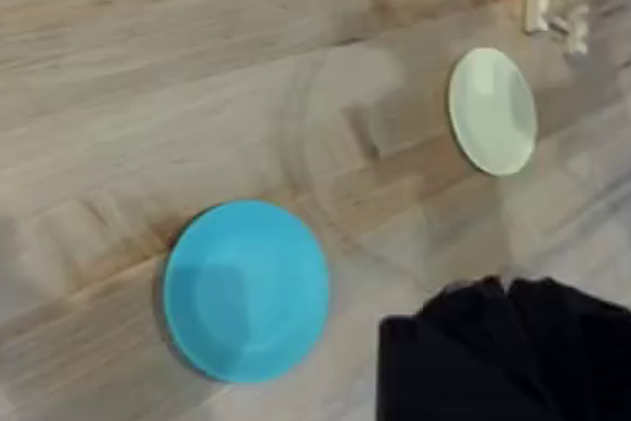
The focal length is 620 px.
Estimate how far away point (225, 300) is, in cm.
38.4
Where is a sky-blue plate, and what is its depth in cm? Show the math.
Location: (246, 266)
Edges: (246, 202), (246, 381)
Span in pixels = 381 − 202 = 179 px
Physical span ≈ 11.3 cm
Distance = focal length × physical span / span in pixels = 620 × 11.3 / 179 = 39.1 cm
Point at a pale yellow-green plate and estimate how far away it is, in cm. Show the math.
Location: (491, 98)
Edges: (477, 49), (508, 173)
Span in pixels = √((508 − 477)² + (173 − 49)²) = 128 px
Physical span ≈ 11.3 cm
Distance = focal length × physical span / span in pixels = 620 × 11.3 / 128 = 54.7 cm
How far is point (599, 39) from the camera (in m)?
0.675
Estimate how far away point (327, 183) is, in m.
0.442
